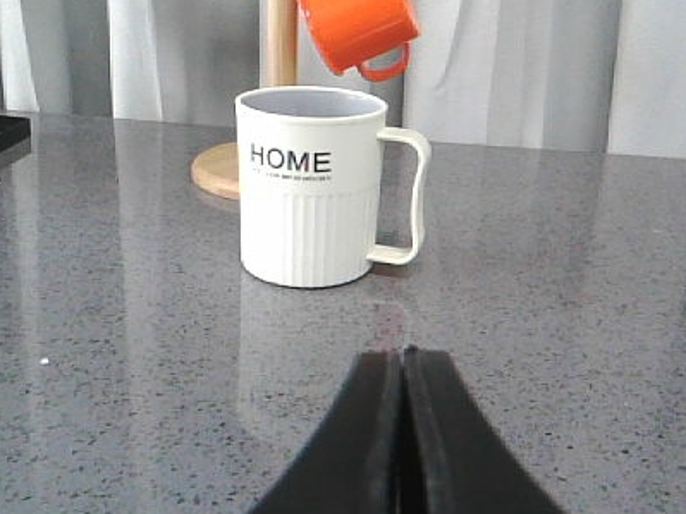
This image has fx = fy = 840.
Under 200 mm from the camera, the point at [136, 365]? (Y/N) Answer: N
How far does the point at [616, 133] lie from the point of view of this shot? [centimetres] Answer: 73.1 cm
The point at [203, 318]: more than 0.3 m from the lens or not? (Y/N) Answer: Y
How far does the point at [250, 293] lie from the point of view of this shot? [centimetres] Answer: 46.1 cm
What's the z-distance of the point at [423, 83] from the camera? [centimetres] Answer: 73.3 cm
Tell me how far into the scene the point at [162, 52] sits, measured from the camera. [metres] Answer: 0.761 m
